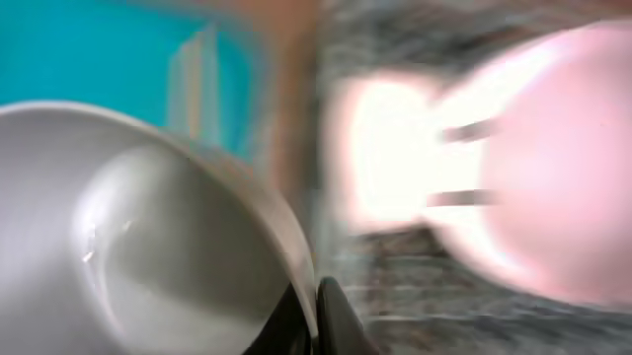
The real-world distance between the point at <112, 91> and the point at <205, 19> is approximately 107 mm.
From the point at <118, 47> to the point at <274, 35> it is 141 mm.
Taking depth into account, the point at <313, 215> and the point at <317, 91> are 121 mm apart.
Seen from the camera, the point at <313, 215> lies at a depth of 295 mm.
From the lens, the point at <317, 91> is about 313 mm away.
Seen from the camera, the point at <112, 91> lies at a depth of 266 mm.
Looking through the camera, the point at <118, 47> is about 273 mm away.
